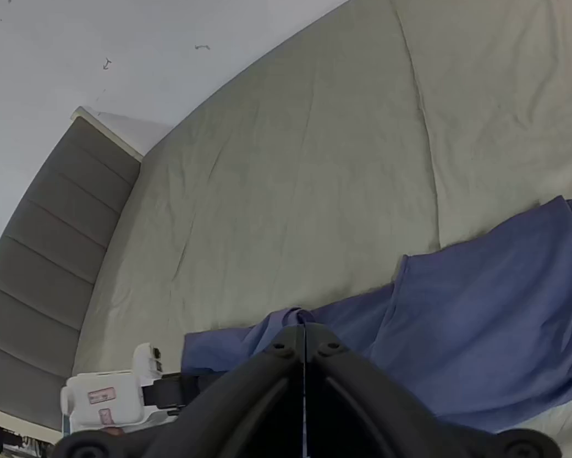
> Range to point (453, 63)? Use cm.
approx. 40.1 cm
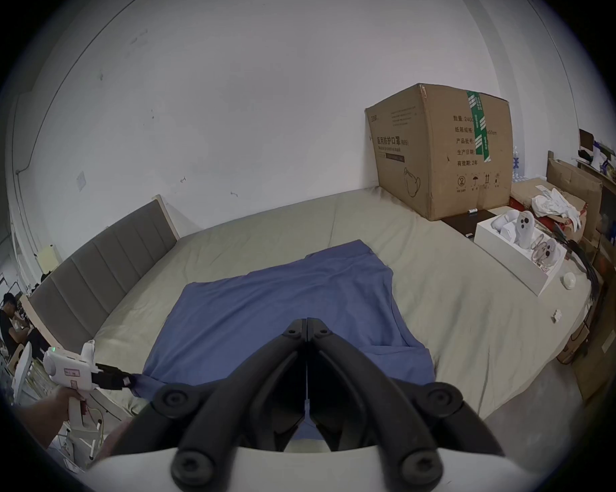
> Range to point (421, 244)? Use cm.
approx. 51.4 cm
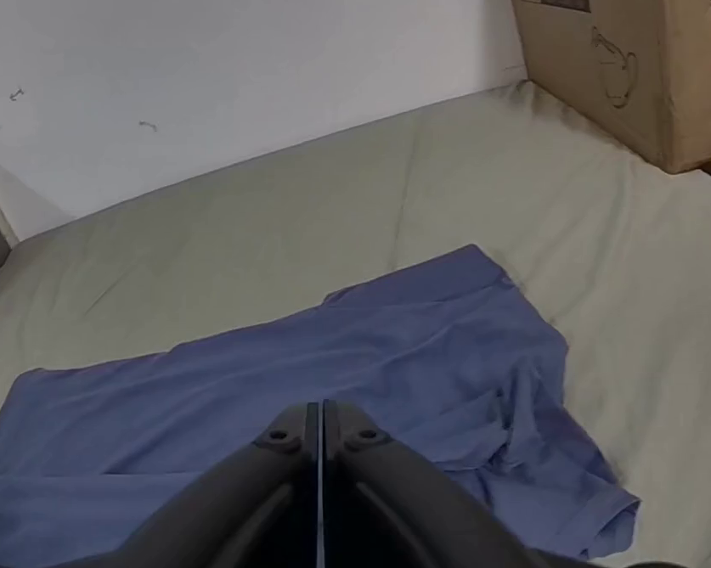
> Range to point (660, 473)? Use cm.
approx. 28.1 cm
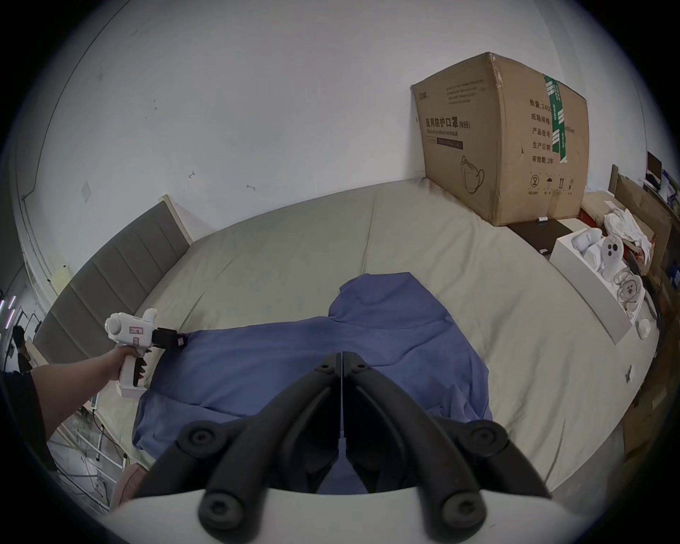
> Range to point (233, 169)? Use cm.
approx. 89.3 cm
